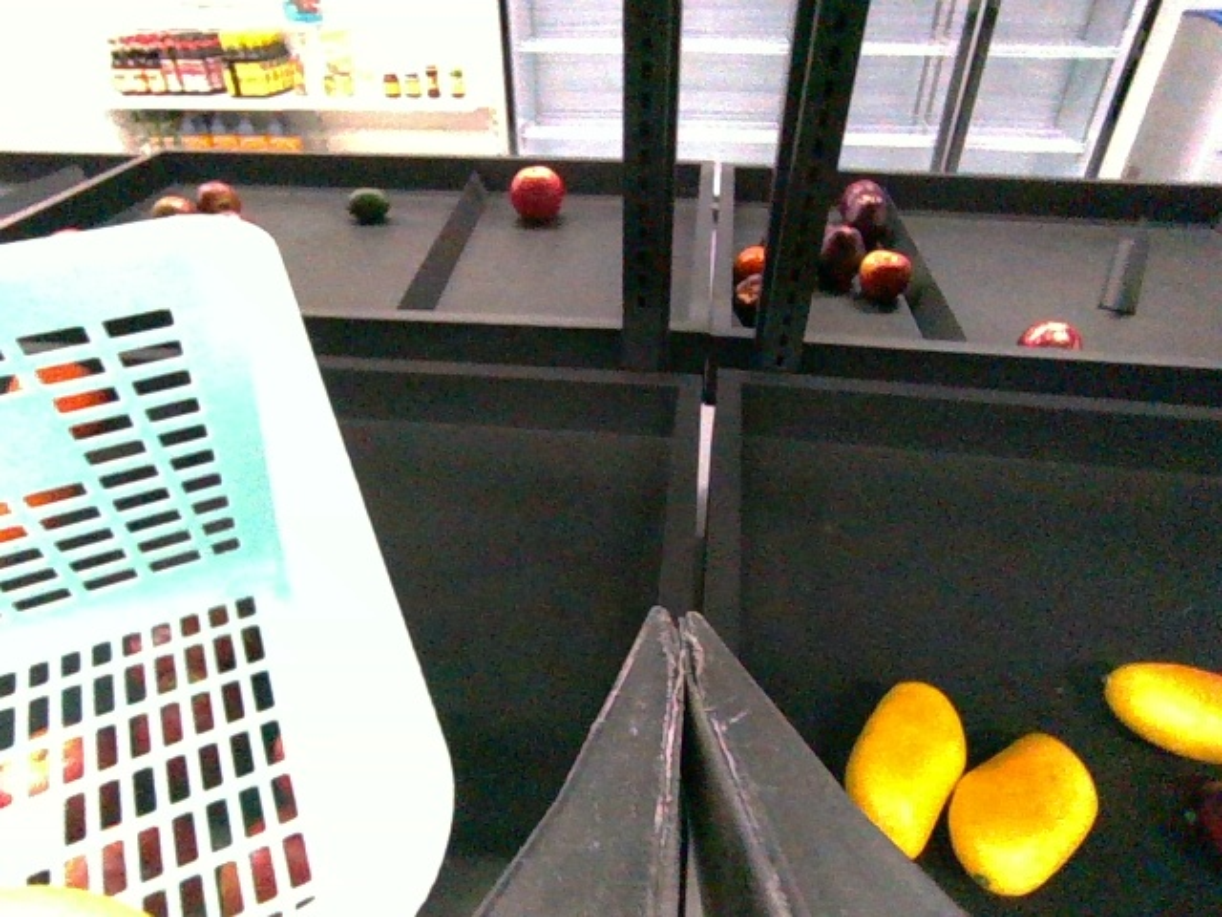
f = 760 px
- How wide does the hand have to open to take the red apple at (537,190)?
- 9.3 centimetres
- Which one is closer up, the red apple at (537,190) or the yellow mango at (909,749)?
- the yellow mango
